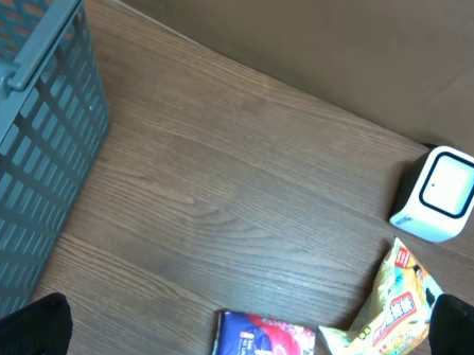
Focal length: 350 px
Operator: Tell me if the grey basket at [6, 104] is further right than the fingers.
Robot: no
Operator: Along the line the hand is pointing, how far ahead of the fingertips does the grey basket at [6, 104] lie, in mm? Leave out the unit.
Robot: 185
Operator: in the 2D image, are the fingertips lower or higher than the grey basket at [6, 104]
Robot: lower
